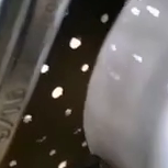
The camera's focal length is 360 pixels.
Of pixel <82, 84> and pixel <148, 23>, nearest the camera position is pixel <148, 23>.
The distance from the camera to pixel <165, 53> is 6.9 cm.
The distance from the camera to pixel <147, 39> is 7.2 cm.
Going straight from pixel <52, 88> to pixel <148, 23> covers 9.9 cm.
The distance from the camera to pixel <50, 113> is 17.5 cm.
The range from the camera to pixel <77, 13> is 15.3 cm.
